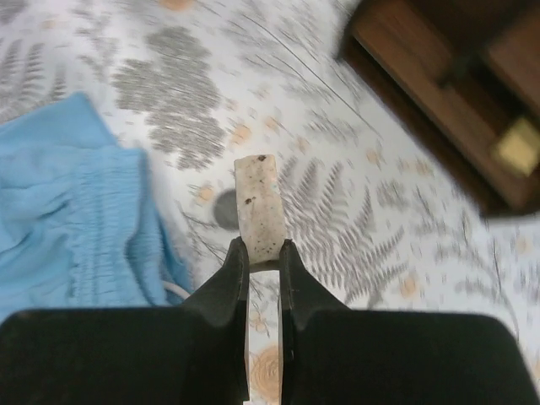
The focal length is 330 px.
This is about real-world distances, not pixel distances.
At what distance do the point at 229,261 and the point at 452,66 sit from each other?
200 mm

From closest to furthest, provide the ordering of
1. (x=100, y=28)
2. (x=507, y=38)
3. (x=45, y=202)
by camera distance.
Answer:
(x=507, y=38) → (x=45, y=202) → (x=100, y=28)

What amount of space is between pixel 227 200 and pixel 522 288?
24.4 cm

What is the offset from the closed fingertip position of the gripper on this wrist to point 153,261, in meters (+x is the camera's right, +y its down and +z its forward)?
(-0.078, 0.018, 0.077)

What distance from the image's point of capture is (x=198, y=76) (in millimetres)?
285

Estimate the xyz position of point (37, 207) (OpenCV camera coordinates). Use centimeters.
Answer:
(-16.0, 0.1, 22.5)

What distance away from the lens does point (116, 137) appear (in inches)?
11.09

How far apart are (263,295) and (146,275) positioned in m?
0.092

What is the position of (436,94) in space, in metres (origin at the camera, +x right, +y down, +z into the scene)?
(0.116, -0.078, 0.230)

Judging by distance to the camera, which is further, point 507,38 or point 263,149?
point 263,149

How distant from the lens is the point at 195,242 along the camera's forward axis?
0.886ft

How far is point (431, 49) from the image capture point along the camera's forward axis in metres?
0.232

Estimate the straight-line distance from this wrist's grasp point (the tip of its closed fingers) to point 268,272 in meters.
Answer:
0.121

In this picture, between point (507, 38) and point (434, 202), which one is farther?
point (434, 202)

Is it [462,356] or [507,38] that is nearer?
[462,356]

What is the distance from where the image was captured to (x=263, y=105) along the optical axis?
280 millimetres

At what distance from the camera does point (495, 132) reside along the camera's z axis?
0.737ft

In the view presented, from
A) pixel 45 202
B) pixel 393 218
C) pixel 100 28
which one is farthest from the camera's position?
pixel 100 28

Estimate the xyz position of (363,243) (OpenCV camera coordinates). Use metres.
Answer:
(0.074, 0.030, 0.265)

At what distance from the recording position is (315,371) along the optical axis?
0.036 metres

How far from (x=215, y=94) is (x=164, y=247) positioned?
135mm

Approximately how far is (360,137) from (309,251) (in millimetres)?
103

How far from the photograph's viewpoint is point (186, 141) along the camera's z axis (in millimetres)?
279

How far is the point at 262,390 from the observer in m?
0.256

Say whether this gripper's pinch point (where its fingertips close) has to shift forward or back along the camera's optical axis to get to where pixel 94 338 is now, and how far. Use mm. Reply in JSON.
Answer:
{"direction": "back", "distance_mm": 117}

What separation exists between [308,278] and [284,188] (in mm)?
178

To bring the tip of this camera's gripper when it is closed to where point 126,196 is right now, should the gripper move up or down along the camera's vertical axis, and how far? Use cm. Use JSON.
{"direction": "up", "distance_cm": 2.6}
